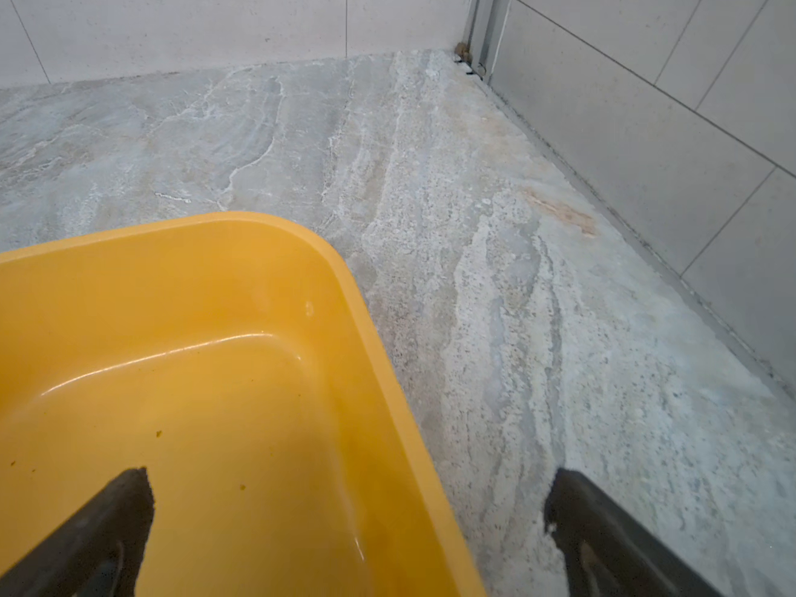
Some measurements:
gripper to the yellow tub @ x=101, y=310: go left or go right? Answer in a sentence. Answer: Relative to the end effector, the yellow tub @ x=101, y=310 falls on the left.
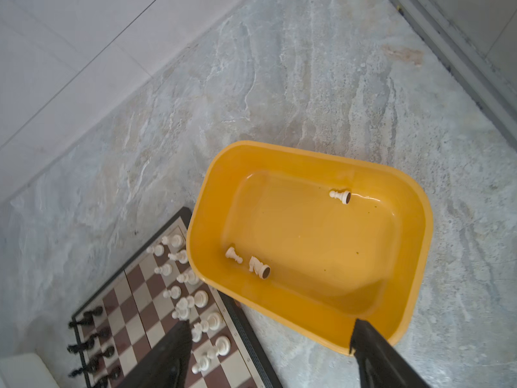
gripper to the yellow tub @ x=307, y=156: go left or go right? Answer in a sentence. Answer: Relative to the end effector, the yellow tub @ x=307, y=156 falls on the right.
